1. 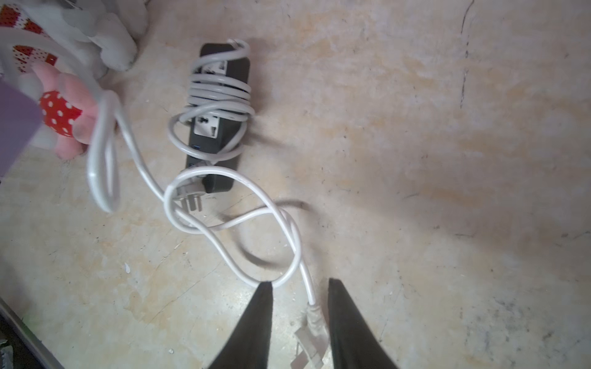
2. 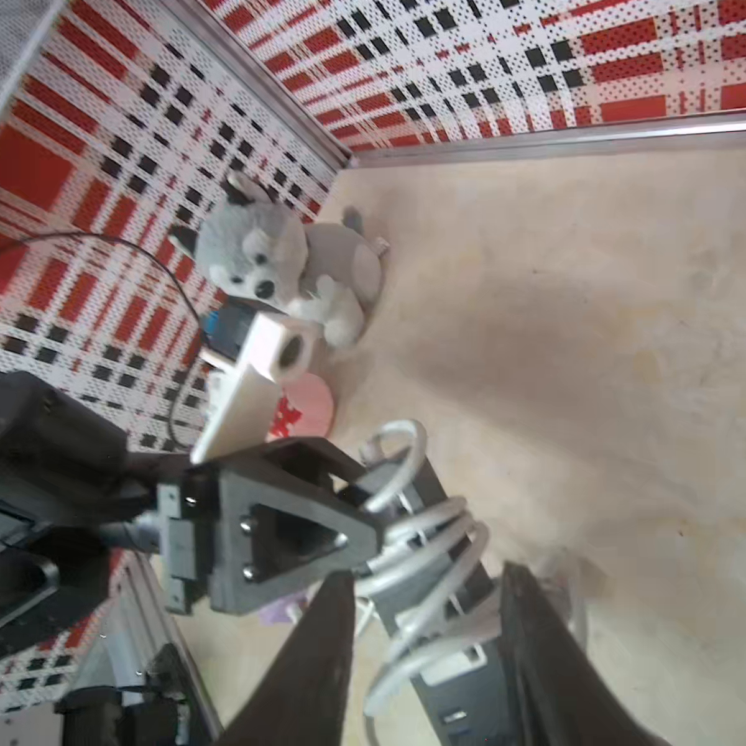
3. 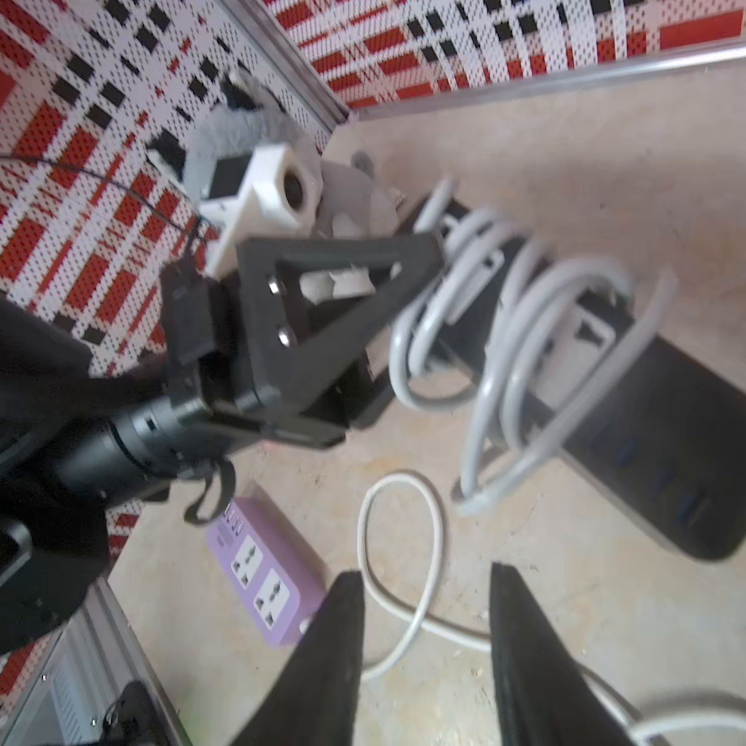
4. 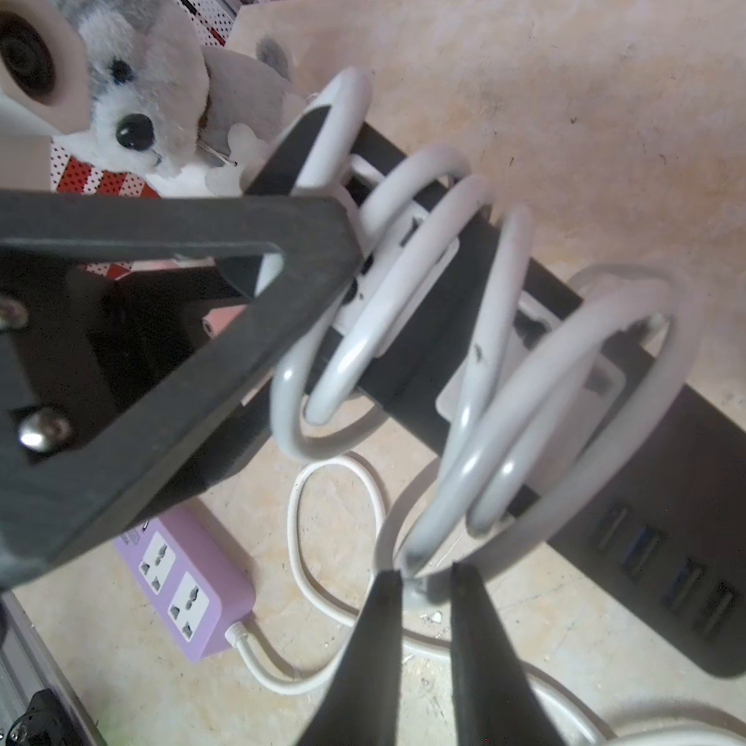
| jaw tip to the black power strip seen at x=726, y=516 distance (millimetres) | 73 |
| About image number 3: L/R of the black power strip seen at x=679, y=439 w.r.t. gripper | right |
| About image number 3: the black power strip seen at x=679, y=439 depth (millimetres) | 131 |
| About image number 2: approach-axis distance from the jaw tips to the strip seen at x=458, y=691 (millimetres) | 50 |
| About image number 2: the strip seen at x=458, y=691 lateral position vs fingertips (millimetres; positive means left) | -16 |
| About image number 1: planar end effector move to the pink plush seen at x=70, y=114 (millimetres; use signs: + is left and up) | 348, 33 |
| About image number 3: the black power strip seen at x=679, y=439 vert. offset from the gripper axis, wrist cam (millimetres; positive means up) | 11 |
